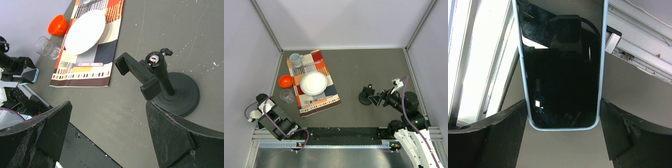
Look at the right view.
Robot, is the phone at (561, 70) under 0.02 m from your finger tips?
Answer:
No.
